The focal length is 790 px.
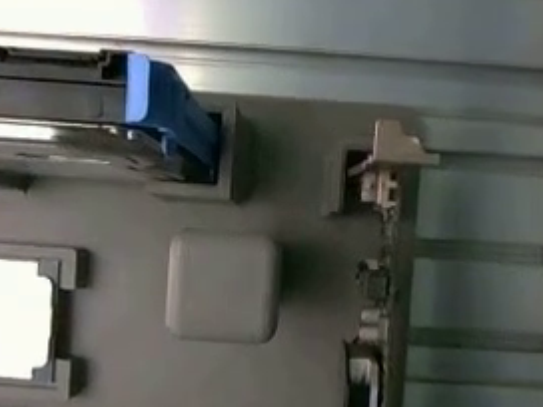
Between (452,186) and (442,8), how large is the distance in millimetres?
79

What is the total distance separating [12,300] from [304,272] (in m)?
0.123

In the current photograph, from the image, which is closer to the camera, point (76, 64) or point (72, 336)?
point (76, 64)

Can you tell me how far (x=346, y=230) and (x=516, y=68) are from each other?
4.11 inches

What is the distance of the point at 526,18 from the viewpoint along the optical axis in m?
0.348

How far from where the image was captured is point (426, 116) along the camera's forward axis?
0.350m

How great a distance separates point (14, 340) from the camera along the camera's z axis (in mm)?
334

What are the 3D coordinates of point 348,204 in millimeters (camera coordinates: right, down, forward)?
(31, 1, 314)

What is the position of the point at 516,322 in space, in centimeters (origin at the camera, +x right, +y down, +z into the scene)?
(11.0, 5.3, 34.3)

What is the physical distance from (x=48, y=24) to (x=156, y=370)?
16.0cm

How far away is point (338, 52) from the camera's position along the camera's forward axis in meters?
0.354

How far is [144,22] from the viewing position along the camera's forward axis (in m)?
0.360

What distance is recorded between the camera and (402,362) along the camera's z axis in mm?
334

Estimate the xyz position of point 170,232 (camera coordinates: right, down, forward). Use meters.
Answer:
(-0.043, 0.013, 0.348)

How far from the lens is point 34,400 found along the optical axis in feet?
1.136

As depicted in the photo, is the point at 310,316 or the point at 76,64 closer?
the point at 76,64

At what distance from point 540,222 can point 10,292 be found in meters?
0.230

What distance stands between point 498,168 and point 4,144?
8.45 inches

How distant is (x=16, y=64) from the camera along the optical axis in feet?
0.665

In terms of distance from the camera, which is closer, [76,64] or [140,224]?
[76,64]

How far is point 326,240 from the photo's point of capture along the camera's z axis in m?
0.345
